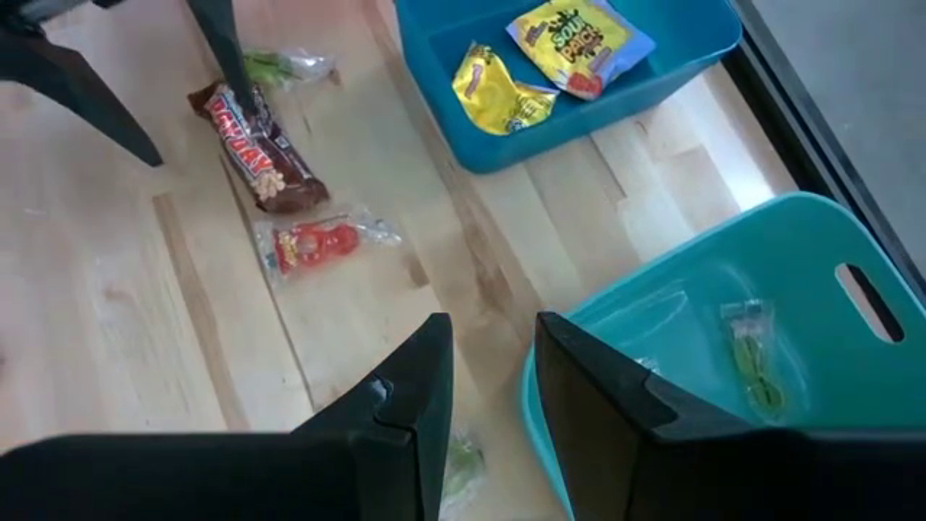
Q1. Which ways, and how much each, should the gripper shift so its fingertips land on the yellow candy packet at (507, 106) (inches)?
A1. That's 0.7 inches right, 1.6 inches up and 8.5 inches forward.

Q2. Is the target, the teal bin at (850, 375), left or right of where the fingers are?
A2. That's right.

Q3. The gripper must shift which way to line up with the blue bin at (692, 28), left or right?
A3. I'd say right.

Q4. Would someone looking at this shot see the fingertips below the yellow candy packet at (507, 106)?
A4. Yes.

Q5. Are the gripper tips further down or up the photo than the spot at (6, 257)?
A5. In the photo, the gripper tips appear further down.

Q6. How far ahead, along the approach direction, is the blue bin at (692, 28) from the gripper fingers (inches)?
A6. 9.5 inches ahead.

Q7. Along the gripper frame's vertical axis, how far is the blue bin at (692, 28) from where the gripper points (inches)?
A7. The blue bin at (692, 28) is 3.5 inches up.

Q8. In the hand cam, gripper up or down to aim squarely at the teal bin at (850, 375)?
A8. It's down.

